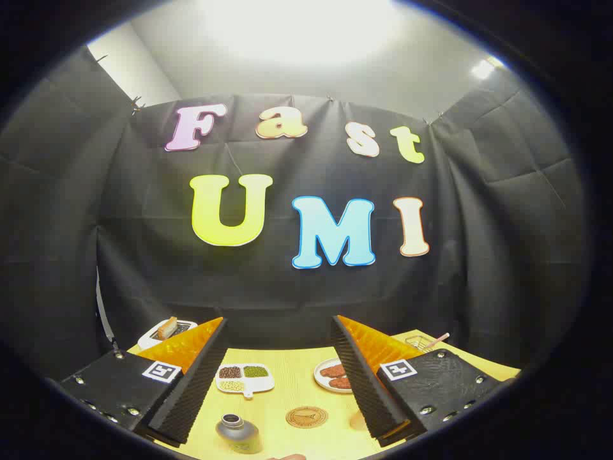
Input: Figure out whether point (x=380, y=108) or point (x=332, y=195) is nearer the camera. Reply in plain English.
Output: Checking point (x=332, y=195) against point (x=380, y=108), the one with less depth is point (x=332, y=195).
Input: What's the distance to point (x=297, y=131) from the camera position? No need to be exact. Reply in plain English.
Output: Seen from the camera, point (x=297, y=131) lies at a depth of 81 cm.
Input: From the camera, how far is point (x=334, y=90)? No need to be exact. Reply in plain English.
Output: Relative to the camera, point (x=334, y=90) sits at a depth of 93 cm.
